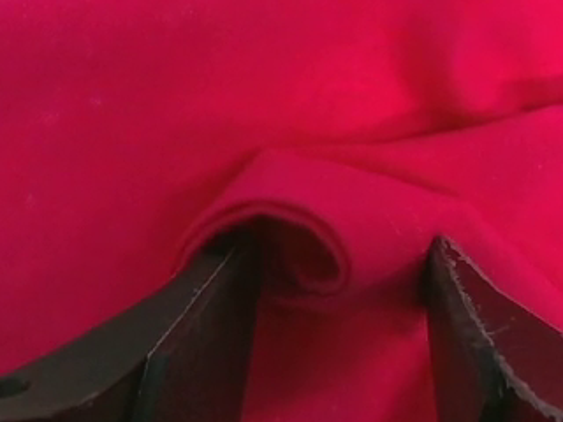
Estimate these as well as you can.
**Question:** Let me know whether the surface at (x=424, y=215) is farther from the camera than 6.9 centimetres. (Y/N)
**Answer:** Y

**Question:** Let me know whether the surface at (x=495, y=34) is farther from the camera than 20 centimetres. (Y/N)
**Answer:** N

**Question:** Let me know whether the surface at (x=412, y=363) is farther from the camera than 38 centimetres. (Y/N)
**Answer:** N

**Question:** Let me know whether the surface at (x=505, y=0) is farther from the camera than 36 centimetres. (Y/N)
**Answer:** N

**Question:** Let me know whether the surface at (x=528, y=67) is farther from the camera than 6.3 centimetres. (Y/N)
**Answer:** Y

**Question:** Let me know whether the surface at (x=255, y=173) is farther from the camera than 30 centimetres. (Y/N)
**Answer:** N

